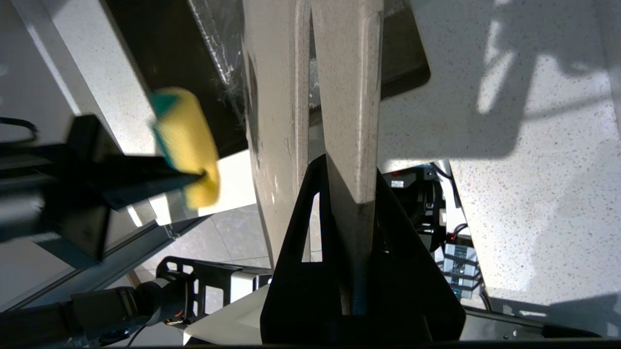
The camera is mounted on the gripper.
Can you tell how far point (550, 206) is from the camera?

388 mm

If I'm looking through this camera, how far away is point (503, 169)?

397 mm

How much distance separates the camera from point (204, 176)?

295 mm

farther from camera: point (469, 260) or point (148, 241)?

Point (469, 260)

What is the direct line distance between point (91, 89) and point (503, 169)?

900 mm

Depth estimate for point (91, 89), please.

762 mm

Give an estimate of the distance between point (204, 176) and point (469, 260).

1021 mm

